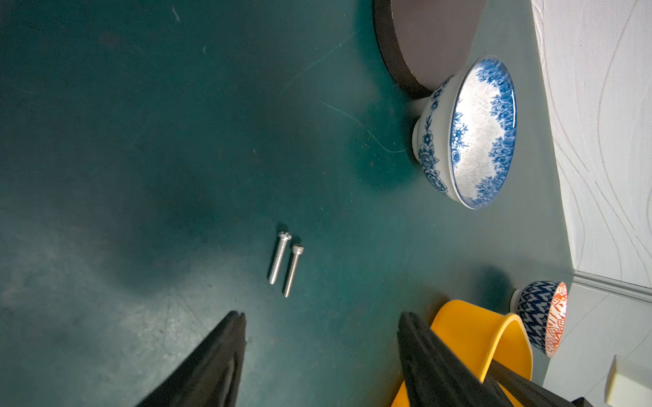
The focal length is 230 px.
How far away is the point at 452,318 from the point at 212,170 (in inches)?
10.74

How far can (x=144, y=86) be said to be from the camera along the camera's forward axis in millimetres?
110

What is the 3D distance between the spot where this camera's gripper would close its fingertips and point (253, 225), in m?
0.074

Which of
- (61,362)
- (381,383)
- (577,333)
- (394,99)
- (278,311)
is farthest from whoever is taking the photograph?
(577,333)

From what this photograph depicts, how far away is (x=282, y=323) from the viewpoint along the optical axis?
161 millimetres

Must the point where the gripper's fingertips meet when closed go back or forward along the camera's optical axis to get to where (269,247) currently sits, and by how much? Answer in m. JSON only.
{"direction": "forward", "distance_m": 0.056}

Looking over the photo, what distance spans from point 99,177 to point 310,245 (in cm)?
12.1

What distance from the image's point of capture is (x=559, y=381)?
1.851 ft

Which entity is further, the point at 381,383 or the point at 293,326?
the point at 381,383

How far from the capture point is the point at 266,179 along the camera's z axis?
0.482 ft

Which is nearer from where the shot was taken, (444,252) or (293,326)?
(293,326)

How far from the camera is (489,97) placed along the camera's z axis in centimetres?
21.3

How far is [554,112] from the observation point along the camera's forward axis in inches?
17.39

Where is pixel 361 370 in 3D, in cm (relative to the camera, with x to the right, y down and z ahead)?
(3.5, 14.8, 20.8)

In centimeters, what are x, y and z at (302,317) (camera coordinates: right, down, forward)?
(-1.5, 8.3, 16.9)

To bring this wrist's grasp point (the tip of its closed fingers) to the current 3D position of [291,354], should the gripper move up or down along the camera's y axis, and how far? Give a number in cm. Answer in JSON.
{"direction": "down", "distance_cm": 5.7}

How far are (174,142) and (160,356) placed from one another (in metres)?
0.108

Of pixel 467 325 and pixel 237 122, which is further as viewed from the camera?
pixel 467 325

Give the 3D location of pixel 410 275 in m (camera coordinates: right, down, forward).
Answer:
(0.090, 0.076, 0.237)

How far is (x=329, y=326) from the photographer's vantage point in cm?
18.4

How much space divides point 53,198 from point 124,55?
0.221ft

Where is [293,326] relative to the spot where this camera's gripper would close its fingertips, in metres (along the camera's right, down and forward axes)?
(-0.021, 0.037, 0.071)

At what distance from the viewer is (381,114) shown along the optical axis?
0.197 metres

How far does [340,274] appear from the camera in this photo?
0.186m

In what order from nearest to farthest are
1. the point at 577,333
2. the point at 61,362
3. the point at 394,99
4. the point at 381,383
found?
the point at 61,362 < the point at 394,99 < the point at 381,383 < the point at 577,333

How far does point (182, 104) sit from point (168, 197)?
4.6 cm

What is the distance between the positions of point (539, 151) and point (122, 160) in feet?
1.937
